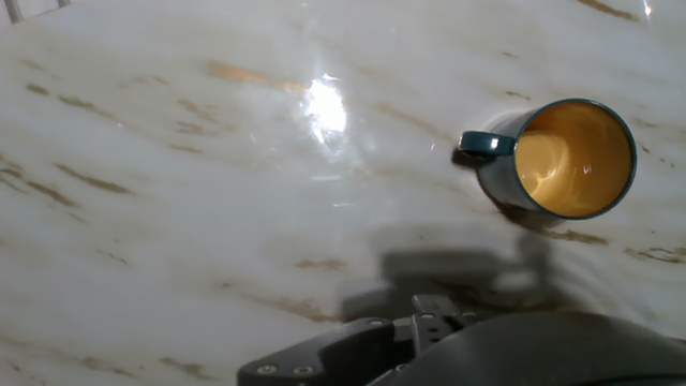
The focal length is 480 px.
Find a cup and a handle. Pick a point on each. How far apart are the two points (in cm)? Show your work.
Cup: pixel (555, 171), depth ≈ 42.6 cm
Handle: pixel (482, 144), depth ≈ 34.5 cm
Gap across the image ≈ 8.7 cm
Depth gap = 42.6 - 34.5 = 8.1 cm
Straight-line distance = sqrt(gap across the image^2 + depth gap^2) = sqrt(8.7^2 + 8.1^2) = 11.9 cm
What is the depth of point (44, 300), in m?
0.431
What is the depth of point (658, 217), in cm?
43.2
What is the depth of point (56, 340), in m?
0.432
